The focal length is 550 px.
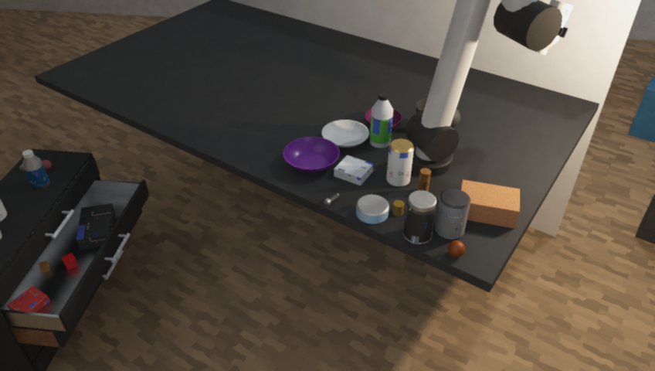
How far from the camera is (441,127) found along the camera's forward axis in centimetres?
150.4

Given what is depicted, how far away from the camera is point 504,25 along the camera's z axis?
1.304m

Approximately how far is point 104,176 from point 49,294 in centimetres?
99.5

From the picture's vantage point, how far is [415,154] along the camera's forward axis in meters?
1.594

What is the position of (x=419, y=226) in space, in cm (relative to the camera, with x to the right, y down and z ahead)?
(21.8, 9.7, 131.4)

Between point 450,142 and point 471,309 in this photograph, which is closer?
point 450,142

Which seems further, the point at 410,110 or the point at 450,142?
the point at 410,110

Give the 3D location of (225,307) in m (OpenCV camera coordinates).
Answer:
(-0.371, 0.441, 1.997)

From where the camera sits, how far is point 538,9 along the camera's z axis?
48.68 inches

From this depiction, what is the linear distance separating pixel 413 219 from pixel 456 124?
55.3cm

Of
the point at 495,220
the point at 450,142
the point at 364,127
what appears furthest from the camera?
the point at 364,127

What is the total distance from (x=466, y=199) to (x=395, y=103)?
651mm

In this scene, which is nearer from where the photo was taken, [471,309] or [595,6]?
[595,6]

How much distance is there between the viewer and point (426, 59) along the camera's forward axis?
2.152 meters

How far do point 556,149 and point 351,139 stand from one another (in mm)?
626

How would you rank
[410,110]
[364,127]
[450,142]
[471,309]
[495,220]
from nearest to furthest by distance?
[495,220]
[450,142]
[364,127]
[410,110]
[471,309]

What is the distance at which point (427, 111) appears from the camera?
1.505 metres

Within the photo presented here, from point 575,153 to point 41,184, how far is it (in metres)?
1.875

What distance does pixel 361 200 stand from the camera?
56.54 inches

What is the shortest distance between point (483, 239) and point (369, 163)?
0.388 metres

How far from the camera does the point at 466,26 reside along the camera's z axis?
4.434 ft

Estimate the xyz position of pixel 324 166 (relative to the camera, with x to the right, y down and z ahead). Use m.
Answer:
(-0.010, -0.055, 1.602)

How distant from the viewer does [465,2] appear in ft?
4.358
